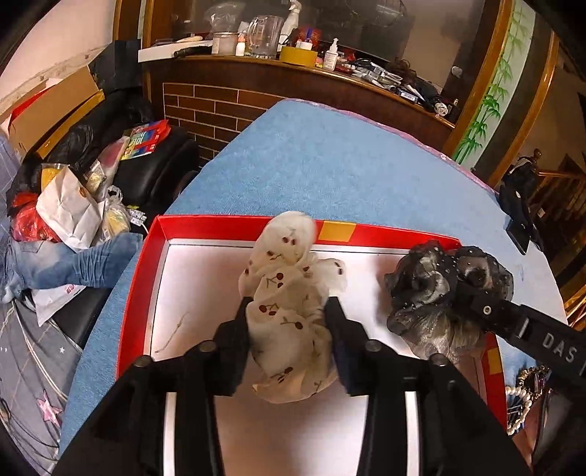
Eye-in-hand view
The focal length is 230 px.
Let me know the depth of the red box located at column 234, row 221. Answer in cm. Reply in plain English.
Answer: Approximately 15.0 centimetres.
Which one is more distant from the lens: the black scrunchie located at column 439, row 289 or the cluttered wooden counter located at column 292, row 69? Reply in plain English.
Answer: That would be the cluttered wooden counter.
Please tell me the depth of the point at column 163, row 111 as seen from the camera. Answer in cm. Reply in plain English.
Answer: Maybe 73.0 centimetres.
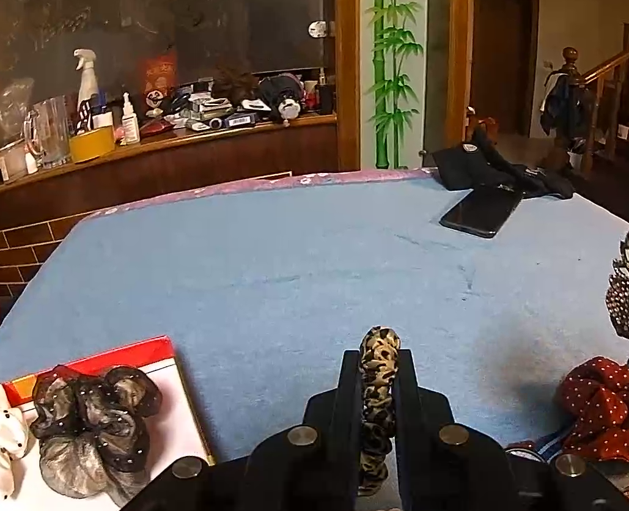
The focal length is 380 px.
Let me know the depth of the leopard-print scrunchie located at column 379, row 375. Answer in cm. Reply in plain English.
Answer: Approximately 10.7 centimetres.
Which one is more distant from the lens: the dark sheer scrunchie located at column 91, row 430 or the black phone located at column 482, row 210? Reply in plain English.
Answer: That would be the black phone.
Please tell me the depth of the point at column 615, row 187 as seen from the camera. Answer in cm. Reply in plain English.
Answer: Maybe 203.1 centimetres.
